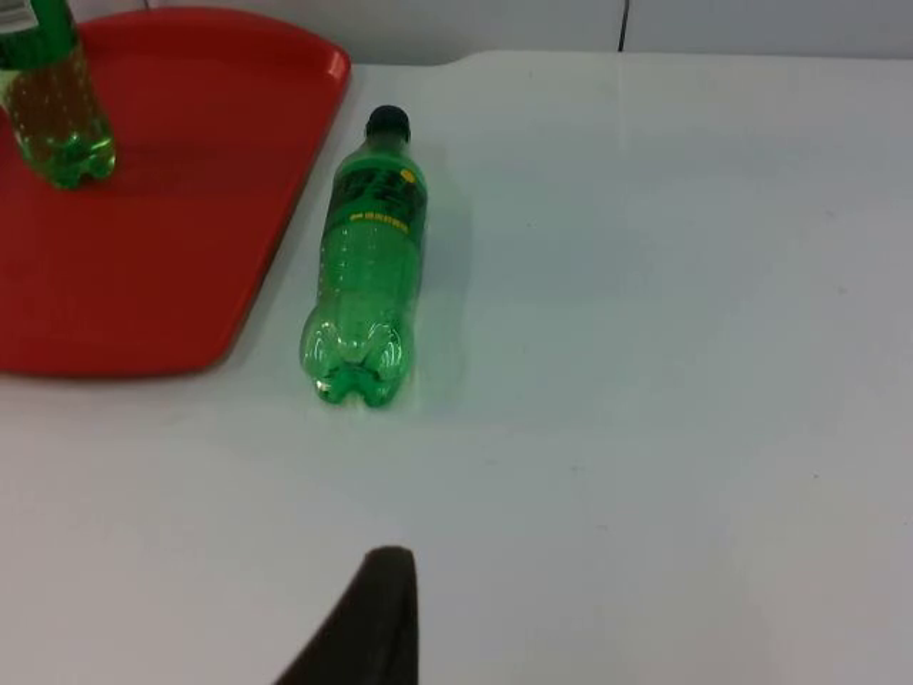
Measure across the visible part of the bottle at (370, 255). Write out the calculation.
Real span ≈ 5.9 cm
Endpoints: (321, 251), (420, 259)
Span in the image = √((420 - 321)² + (259 - 251)²) = 99 px
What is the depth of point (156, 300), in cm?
54.1
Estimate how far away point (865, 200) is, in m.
0.601
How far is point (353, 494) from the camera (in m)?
0.453
